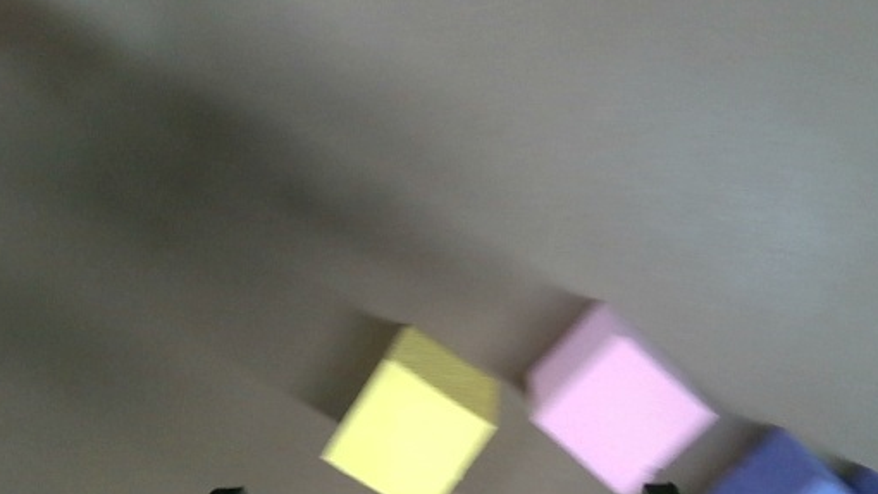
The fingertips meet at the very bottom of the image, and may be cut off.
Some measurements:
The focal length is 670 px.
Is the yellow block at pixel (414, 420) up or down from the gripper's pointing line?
down
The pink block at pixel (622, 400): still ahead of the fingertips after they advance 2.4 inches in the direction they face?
yes
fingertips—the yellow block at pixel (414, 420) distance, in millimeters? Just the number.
161
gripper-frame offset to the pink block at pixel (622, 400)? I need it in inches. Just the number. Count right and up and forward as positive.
+2.9, -1.1, +5.7
